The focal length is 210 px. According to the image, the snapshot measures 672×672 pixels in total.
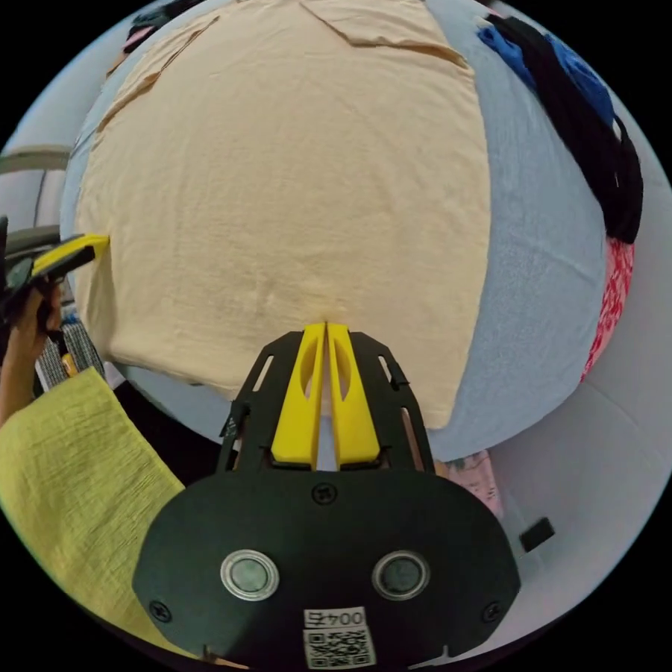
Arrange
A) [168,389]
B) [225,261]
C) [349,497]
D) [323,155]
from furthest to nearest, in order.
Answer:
[168,389] > [225,261] > [323,155] > [349,497]

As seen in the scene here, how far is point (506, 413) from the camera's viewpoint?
0.213 meters

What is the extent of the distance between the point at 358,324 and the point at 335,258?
0.059 meters

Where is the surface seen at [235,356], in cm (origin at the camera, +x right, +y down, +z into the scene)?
(-10.2, 2.0, 19.4)

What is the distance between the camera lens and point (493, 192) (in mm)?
134

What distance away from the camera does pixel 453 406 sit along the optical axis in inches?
7.86

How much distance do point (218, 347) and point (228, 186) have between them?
0.514 feet

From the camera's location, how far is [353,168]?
0.453ft

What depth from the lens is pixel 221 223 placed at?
0.155 meters

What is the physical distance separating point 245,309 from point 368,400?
150 mm

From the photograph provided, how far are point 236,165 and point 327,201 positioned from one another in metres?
0.095

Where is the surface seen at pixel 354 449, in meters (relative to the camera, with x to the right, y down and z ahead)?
(0.006, 0.036, 0.061)

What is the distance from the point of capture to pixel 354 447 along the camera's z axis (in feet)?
0.203

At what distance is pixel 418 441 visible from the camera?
0.208ft

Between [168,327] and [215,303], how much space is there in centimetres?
7.6

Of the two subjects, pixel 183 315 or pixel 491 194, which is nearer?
pixel 491 194

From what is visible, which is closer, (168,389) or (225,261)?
(225,261)

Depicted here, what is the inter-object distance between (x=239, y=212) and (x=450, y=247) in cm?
18.7

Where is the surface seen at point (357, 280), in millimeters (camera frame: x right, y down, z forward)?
(18, -46, 168)

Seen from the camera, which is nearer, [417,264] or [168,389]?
[417,264]

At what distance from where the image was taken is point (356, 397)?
0.254 feet

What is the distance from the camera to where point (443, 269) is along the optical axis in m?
0.160

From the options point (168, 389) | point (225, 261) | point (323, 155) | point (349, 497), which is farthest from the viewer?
point (168, 389)
